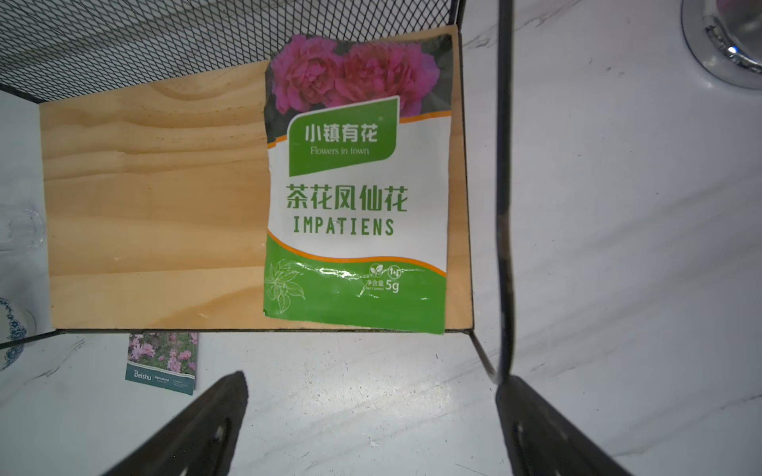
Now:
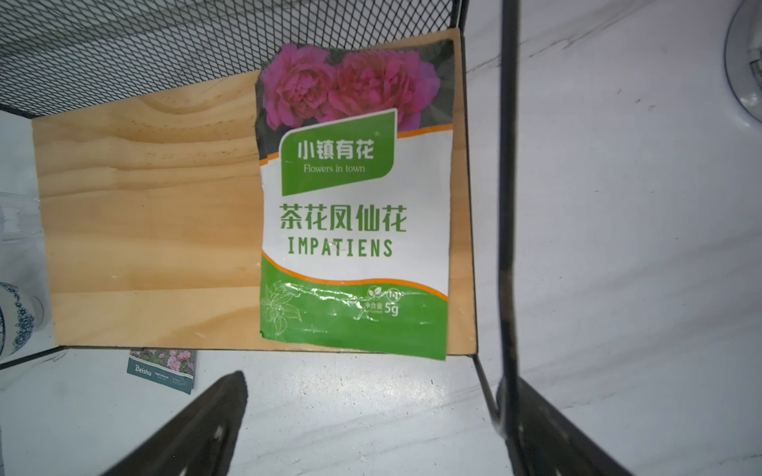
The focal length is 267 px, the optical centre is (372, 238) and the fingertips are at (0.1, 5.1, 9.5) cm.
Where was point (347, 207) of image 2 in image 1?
[351, 187]
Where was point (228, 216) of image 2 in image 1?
[235, 198]
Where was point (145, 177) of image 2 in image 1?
[153, 160]
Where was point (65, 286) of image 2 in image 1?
[66, 268]
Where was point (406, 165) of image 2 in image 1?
[407, 149]
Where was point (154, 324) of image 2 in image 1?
[156, 305]
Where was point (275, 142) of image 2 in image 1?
[283, 125]
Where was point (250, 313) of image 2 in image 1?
[254, 292]
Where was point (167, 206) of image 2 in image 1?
[173, 188]
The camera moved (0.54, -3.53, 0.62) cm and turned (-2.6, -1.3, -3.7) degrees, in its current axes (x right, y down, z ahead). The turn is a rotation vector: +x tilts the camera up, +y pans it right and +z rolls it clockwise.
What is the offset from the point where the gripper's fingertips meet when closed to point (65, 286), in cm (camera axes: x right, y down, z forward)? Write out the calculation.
Match in image 1: (66, 268)
Lens distortion: small
With the camera's turn undone = (66, 268) rotated by (2.6, 1.3, 3.7) degrees = (79, 236)
Parallax in y = 236 − 286 = -50 px
Pixels from centre = 236 − 238 = -2 px
Depth = (focal length × move down − pixels from centre × move ahead) / parallax = (267 × (-3.53) − (-2) × 0.62) / (-50) = (-942.51 − (-1.24)) / (-50) = -941.27 / (-50) = 18.8 cm
Right of the camera ≈ -21.7 cm
Down from the camera ≈ 3.2 cm
Offset = (right, down, depth) − fingertips = (-21.7, 3.2, 18.8) − (0.1, 5.1, 9.5) = (-21.8, -1.9, 9.3) cm
Between the fingers? no
